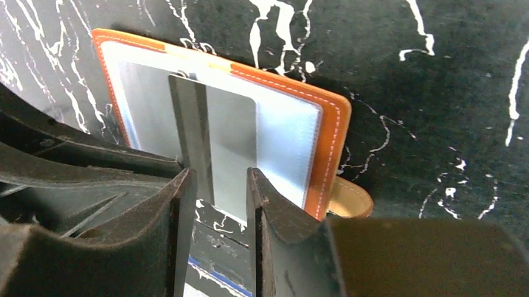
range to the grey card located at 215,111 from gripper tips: 3.4 centimetres
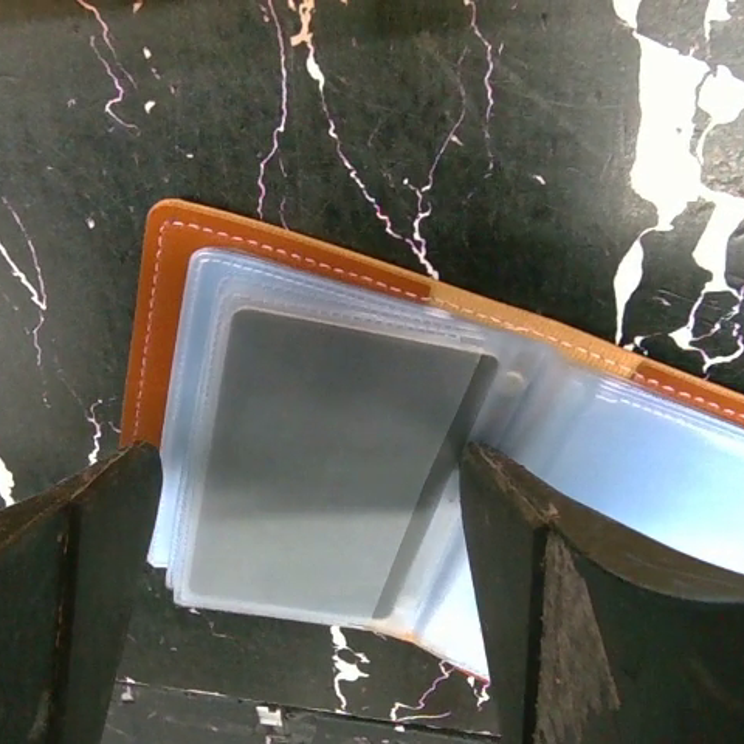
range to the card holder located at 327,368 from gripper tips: 2.3 centimetres
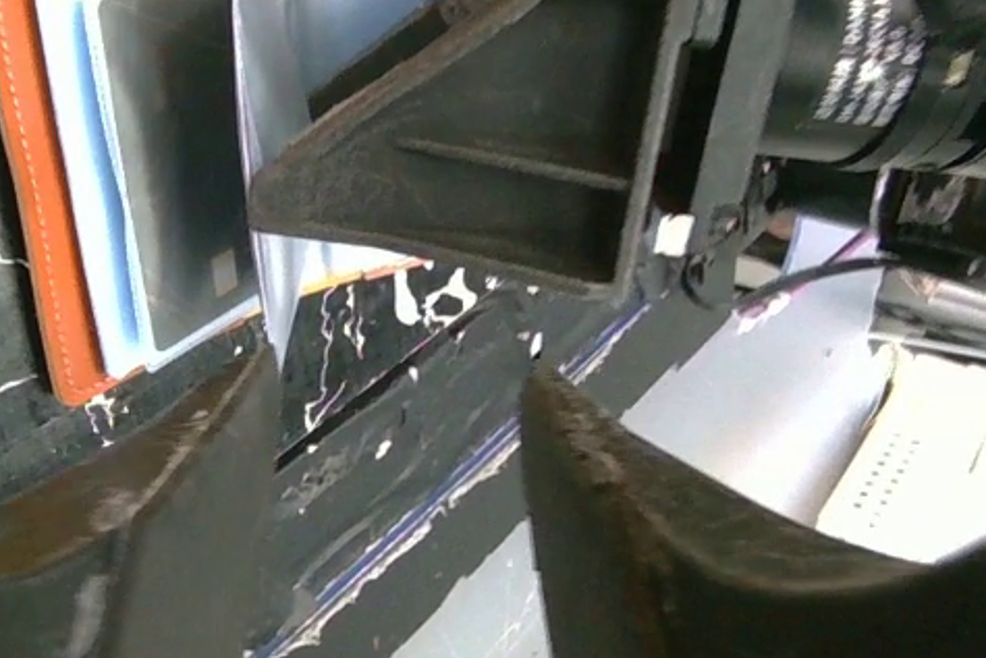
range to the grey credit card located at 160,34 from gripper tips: 10.1 centimetres
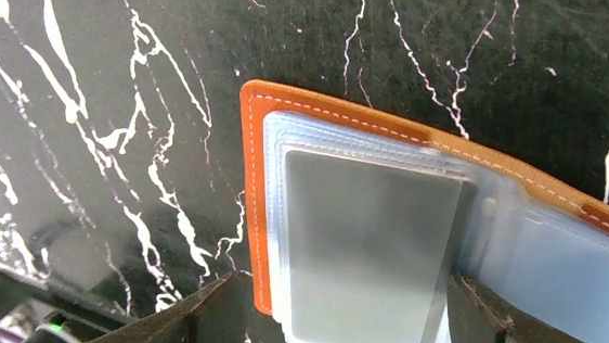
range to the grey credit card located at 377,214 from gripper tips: 2.6 centimetres
